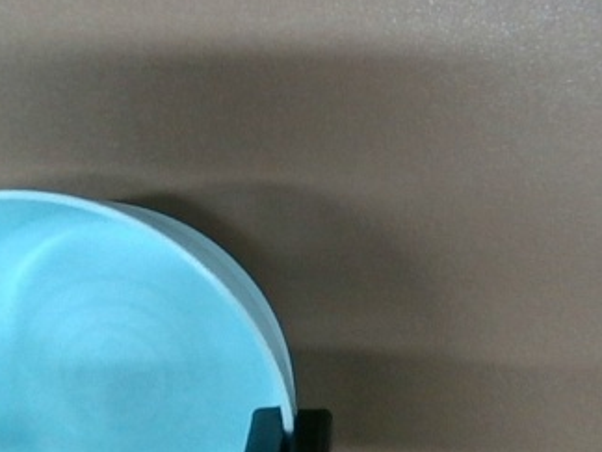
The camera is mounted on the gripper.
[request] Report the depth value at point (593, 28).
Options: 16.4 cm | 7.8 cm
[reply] 16.4 cm
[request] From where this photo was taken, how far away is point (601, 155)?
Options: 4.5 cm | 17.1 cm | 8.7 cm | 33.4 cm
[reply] 17.1 cm
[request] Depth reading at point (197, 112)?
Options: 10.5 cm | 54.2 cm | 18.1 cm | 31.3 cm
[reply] 18.1 cm
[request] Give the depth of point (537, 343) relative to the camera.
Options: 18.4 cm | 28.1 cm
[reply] 18.4 cm
